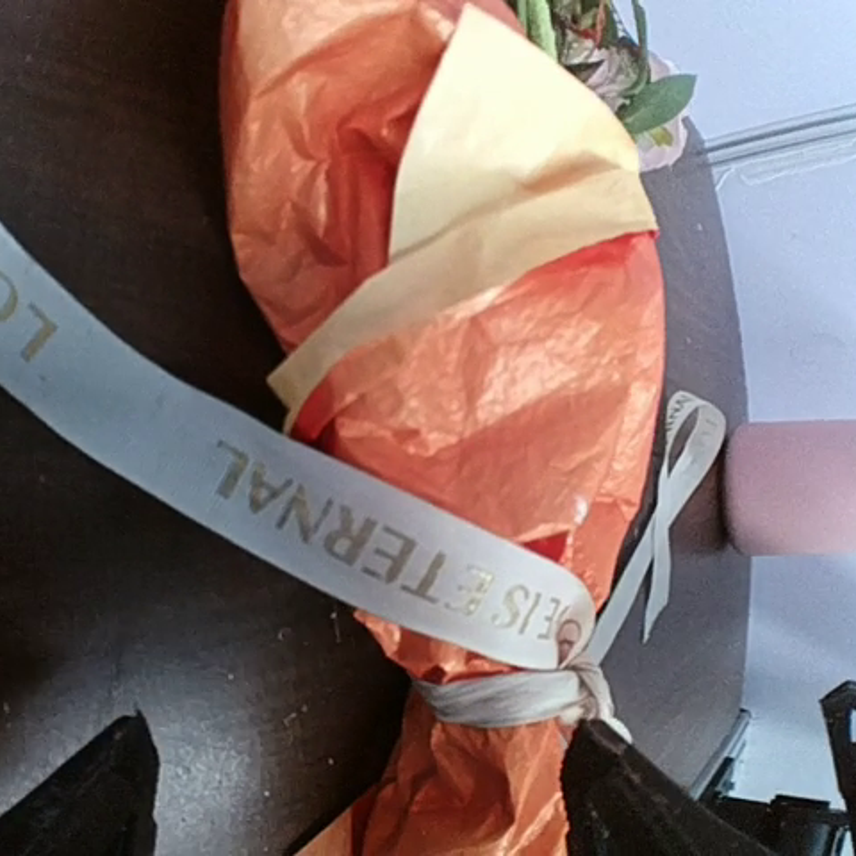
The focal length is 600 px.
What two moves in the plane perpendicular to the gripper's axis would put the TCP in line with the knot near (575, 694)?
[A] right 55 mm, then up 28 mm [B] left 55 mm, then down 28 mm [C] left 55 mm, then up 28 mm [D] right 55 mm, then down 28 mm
D
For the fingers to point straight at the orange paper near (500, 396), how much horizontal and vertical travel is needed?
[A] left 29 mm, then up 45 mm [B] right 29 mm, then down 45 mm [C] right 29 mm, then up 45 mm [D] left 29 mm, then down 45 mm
C
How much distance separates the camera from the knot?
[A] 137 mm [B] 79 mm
A
